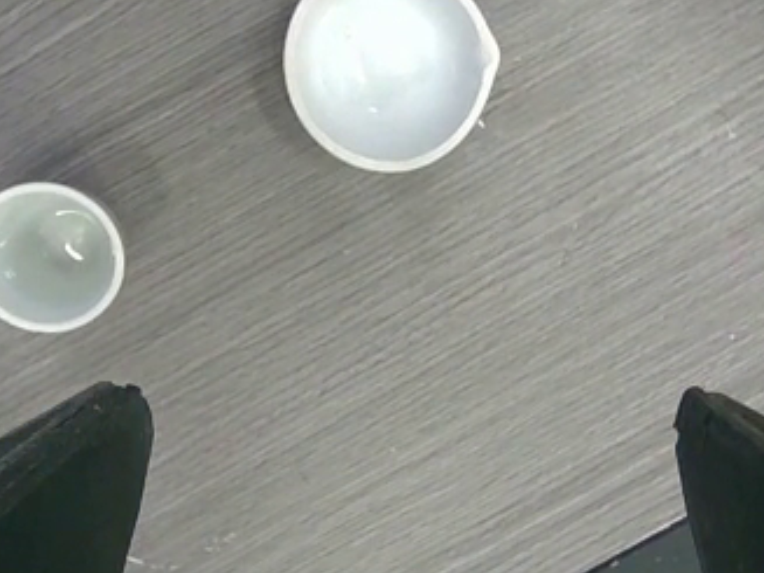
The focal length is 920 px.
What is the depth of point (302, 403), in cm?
32.7
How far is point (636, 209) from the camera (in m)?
0.329
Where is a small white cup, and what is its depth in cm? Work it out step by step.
Position in the image: (43, 251)
Edge pixels: (43, 183), (43, 330)
Size in pixels = 330 - 183 = 147 px
Real size ≈ 4.4 cm
Depth = focal length · real size / size in pixels = 920 · 4.4 / 147 = 27.5 cm
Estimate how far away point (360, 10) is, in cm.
28.8
